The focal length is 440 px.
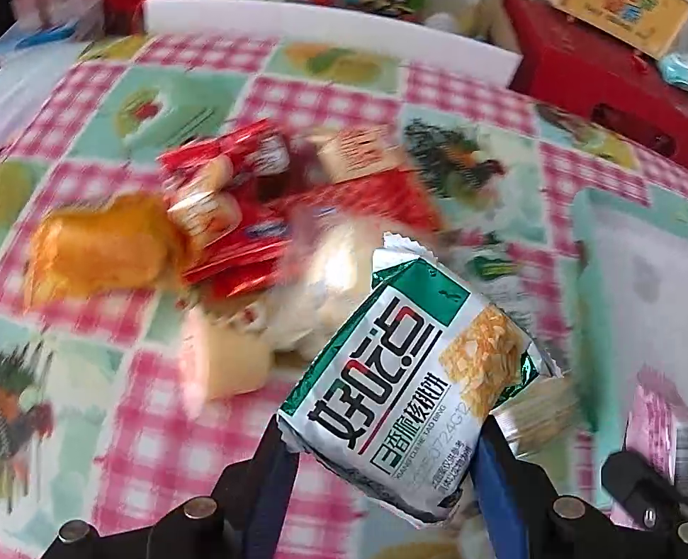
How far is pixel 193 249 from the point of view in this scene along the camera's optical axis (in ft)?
0.708

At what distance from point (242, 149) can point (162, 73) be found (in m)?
0.198

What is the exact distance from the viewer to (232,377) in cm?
18.3

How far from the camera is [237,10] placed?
0.383m

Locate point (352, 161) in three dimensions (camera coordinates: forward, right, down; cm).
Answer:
(26.4, 0.5, -7.3)

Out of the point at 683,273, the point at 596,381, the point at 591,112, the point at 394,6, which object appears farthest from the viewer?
the point at 394,6

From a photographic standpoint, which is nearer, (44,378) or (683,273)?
(44,378)

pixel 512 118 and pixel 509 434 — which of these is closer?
pixel 509 434

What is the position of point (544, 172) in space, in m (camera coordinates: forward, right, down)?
(0.331, 0.166, -0.093)

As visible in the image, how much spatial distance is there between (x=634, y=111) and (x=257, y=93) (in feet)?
1.504

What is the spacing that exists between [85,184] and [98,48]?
19.9cm

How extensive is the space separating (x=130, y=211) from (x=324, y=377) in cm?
15.3

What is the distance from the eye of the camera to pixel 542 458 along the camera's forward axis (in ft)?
0.672

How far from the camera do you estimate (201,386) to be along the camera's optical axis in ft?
0.577

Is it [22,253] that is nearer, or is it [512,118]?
[22,253]

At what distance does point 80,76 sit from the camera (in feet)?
1.057

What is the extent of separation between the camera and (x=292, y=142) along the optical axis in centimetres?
27.5

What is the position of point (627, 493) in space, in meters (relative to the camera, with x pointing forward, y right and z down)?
(0.118, 0.101, 0.076)

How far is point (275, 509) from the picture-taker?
0.083 metres

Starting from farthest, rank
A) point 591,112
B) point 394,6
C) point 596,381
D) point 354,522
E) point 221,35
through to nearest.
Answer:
point 394,6
point 591,112
point 221,35
point 596,381
point 354,522

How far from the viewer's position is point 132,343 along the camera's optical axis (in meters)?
0.211

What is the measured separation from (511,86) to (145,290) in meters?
0.476

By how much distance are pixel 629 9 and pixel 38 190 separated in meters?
0.747
